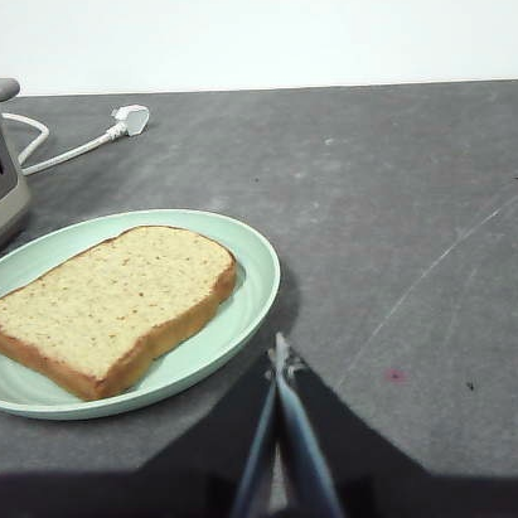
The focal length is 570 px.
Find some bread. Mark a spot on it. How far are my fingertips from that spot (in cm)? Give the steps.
Where the fingertips would meet: at (279, 363), depth ≈ 13.4 cm
Bread: at (91, 322), depth ≈ 32.6 cm
Forward = object depth - fingertip depth = 32.6 - 13.4 = 19.2 cm
Right of the fingertips ≈ -10.8 cm
Down from the fingertips ≈ 1.3 cm
Total distance = √(forward² + right² + down²) = √(19.2² + (-10.8)² + 1.3²) = 22.1 cm
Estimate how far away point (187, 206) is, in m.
0.50
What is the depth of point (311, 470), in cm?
8.8
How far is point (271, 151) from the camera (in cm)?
58.6
